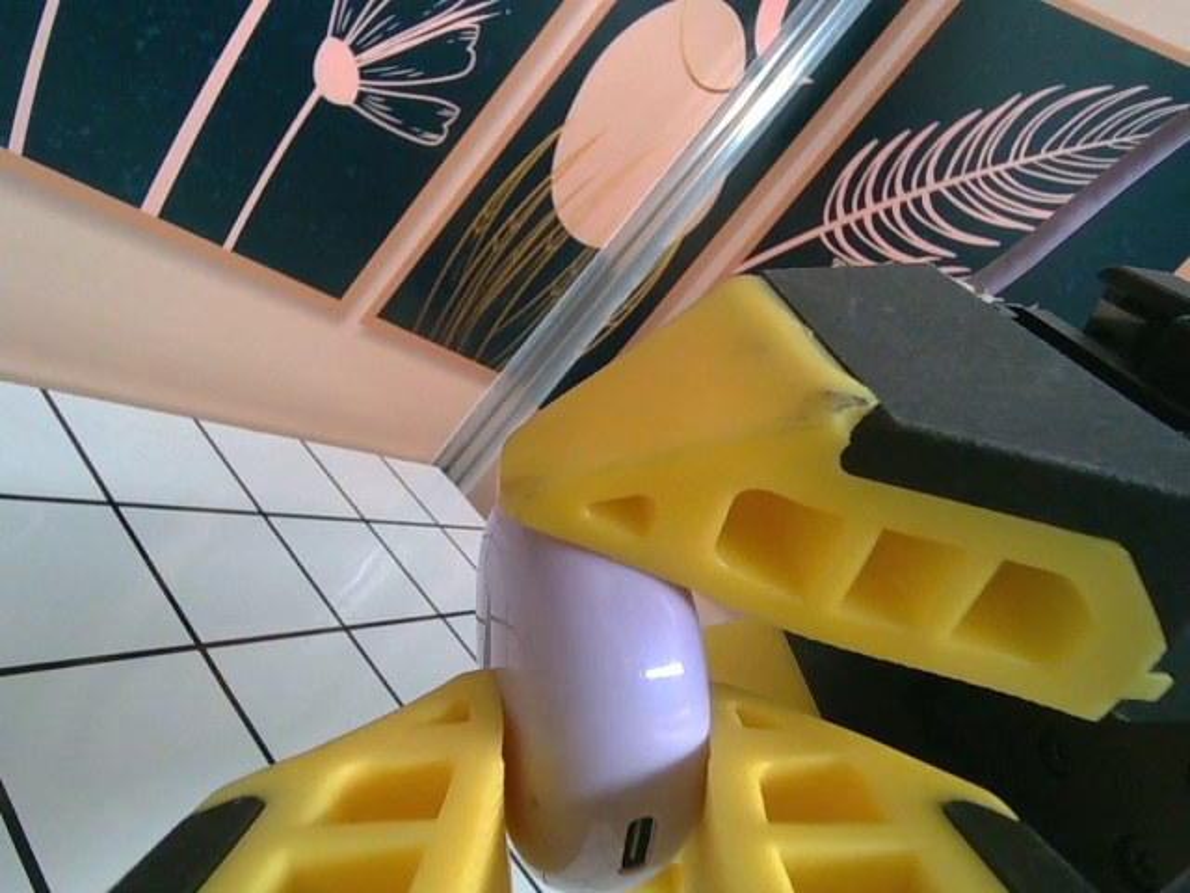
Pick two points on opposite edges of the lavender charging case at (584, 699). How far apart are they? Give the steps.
Real size ≈ 2.1 cm
Opposite edges: (504, 703), (709, 695)
Size in pixels = sqrt((709 - 504)^2 + (703 - 695)^2) = 205 px
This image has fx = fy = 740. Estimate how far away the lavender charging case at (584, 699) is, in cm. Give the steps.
Depth = focal length * real size / size in pixels = 740 * 2.1 / 205 = 7.6 cm
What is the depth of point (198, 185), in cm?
44.1
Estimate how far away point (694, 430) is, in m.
0.069
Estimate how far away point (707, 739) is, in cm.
7.4
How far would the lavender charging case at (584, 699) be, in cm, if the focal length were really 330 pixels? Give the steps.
Depth = focal length * real size / size in pixels = 330 * 2.1 / 205 = 3.4 cm
